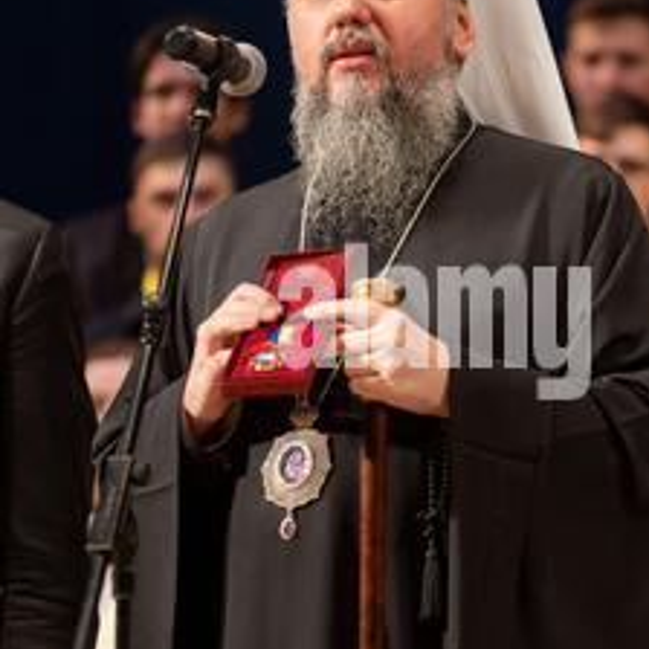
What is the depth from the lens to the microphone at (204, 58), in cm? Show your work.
Edges: (163, 46), (267, 77)
True span parallel to the image plane ≈ 15.1 cm
Span in the image = √((267 - 163)² + (77 - 46)²) = 109 px
Focal length ≈ 5680 px
Depth = focal length × true span / span in the image = 5680 × 15.1 / 109 = 786.9 cm
